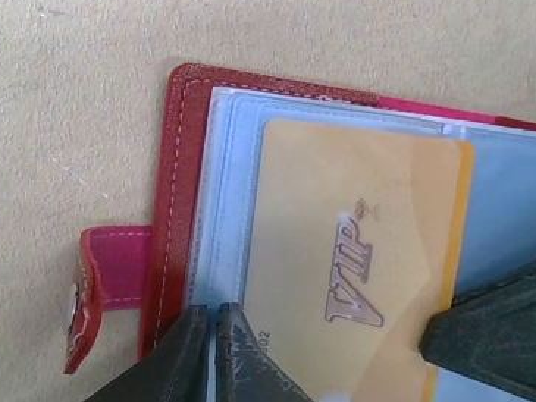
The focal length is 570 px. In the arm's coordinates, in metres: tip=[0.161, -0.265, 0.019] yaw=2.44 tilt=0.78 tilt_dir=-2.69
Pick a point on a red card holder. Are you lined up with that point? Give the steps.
Red card holder: pixel (181, 157)
Where the gripper would land if lowered straight down: (201, 307)
Offset right in the picture ≈ -0.007 m
Offset up in the picture ≈ 0.040 m
Picture right, in the arm's axes = (cos(yaw), sin(yaw)) = (cos(2.44), sin(2.44)) = (-0.764, 0.645)
Picture up, in the arm's axes = (-sin(yaw), cos(yaw)) = (-0.645, -0.764)
Move = offset right · picture right + offset up · picture up = -0.007 · (-0.764, 0.645) + 0.040 · (-0.645, -0.764) = (-0.020, -0.035) m
Target = tip + move = (0.161, -0.265) + (-0.020, -0.035) = (0.141, -0.300) m
Distance to move = √((-0.020)² + (-0.035)²) = 0.040 m
Lined up (within 0.02 m)? 0.040 ≥ 0.02, so no
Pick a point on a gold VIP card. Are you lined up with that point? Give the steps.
Gold VIP card: pixel (354, 276)
Where the gripper would land if lowered straight down: (201, 307)
Offset right in the picture ≈ 0.039 m
Offset up in the picture ≈ 0.008 m
Picture right, in the arm's axes = (cos(yaw), sin(yaw)) = (cos(2.44), sin(2.44)) = (-0.764, 0.645)
Picture up, in the arm's axes = (-sin(yaw), cos(yaw)) = (-0.645, -0.764)
Move = offset right · picture right + offset up · picture up = 0.039 · (-0.764, 0.645) + 0.008 · (-0.645, -0.764) = (-0.035, 0.019) m
Target = tip + move = (0.161, -0.265) + (-0.035, 0.019) = (0.126, -0.246) m
Distance to move = √((-0.035)² + 0.019²) = 0.040 m
Lined up (within 0.02 m)? 0.040 ≥ 0.02, so no
